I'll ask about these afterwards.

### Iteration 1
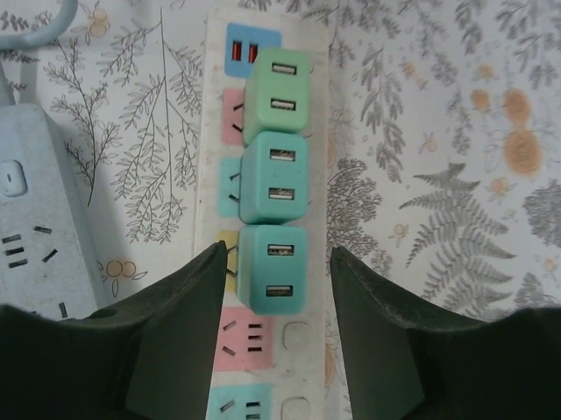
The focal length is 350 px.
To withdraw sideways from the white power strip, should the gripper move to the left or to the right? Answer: right
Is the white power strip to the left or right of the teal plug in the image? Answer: left

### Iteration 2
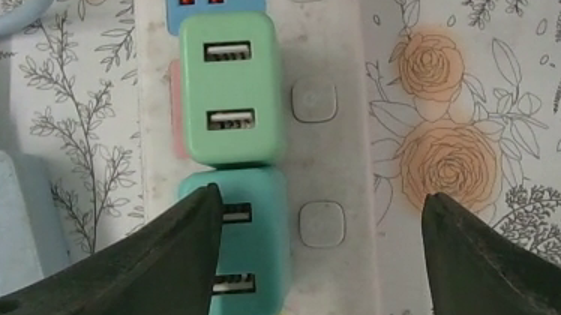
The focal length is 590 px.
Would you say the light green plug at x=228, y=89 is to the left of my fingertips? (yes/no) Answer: yes
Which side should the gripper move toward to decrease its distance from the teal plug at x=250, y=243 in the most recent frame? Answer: left
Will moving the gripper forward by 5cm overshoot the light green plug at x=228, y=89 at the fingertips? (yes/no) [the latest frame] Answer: yes
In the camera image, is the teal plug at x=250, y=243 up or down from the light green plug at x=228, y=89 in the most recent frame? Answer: down
